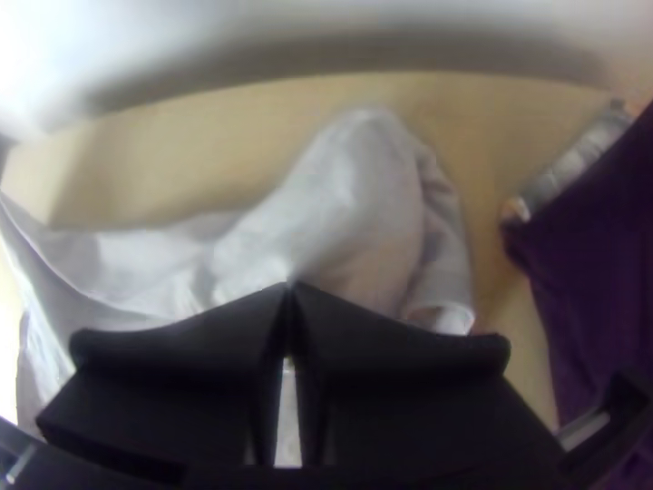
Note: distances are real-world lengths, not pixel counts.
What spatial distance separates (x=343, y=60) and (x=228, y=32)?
193 millimetres

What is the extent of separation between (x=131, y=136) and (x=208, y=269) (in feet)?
0.669

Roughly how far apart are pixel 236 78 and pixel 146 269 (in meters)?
0.438

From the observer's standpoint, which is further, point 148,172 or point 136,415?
point 148,172

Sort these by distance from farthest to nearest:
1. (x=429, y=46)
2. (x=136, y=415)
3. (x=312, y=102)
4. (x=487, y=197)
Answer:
(x=429, y=46) > (x=312, y=102) > (x=487, y=197) > (x=136, y=415)

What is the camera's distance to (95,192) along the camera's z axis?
28.4cm

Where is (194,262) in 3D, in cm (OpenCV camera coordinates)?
(-9.6, 1.5, 21.5)

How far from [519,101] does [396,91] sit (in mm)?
103

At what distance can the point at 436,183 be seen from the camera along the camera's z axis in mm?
197

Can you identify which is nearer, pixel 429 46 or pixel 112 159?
pixel 112 159

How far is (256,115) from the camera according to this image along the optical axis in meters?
0.245

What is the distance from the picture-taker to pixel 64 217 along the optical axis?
11.64 inches

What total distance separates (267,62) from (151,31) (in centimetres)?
21.5

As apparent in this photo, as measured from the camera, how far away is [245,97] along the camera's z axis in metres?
0.252

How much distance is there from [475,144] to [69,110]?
0.979 meters

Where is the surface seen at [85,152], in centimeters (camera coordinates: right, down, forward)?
(-31.4, -11.3, 30.5)

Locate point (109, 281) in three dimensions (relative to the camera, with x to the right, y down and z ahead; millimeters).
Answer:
(-193, 39, 231)

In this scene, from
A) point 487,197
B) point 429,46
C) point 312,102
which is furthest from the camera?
point 429,46

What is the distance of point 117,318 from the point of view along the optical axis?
0.754 feet

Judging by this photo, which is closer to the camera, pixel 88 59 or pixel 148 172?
pixel 148 172

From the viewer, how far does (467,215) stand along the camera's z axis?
0.632 ft

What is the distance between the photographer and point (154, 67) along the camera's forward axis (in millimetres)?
463

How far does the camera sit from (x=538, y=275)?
13.4 cm
